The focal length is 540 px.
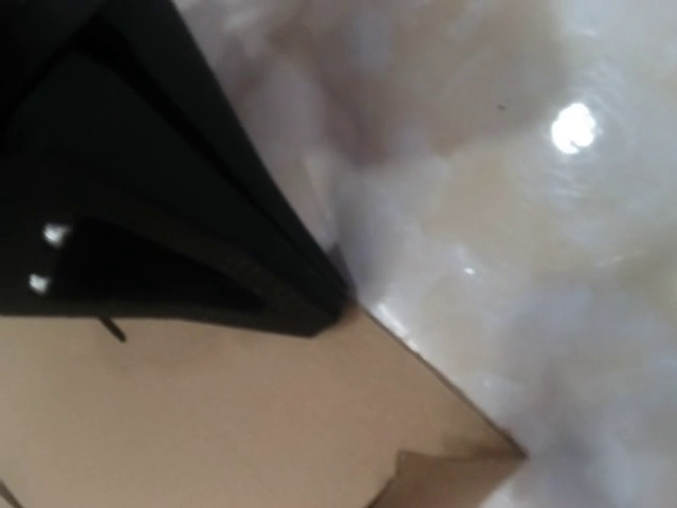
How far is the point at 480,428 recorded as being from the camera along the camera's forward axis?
11.8 cm

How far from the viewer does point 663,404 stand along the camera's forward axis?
101mm

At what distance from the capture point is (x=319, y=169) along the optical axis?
0.442 feet

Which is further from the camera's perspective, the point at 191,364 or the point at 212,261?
the point at 191,364

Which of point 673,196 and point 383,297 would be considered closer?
point 673,196

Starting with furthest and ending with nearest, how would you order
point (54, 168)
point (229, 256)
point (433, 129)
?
point (433, 129) > point (229, 256) > point (54, 168)

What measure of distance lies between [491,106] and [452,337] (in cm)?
5.3

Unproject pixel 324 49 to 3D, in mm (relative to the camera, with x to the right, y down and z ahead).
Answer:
(-2, -53, 133)

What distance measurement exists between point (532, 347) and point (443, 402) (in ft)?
0.080

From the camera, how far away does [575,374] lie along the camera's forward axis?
0.109m

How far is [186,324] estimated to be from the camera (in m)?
0.154

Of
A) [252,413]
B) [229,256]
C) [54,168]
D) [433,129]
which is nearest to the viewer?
[54,168]

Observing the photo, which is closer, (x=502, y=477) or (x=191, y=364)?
(x=502, y=477)

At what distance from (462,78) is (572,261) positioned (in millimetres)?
48

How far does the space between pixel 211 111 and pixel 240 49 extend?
0.055 m

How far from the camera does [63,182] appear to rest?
0.242ft

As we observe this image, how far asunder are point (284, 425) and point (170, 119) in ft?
0.283

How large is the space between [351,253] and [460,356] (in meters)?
0.036

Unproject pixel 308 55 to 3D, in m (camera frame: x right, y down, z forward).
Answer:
(-0.006, -0.052, 0.135)

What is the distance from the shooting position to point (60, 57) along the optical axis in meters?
0.073

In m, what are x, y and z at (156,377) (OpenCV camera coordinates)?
(-0.055, 0.038, 0.160)

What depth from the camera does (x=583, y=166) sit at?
0.354 ft

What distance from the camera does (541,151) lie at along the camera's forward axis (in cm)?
11.2
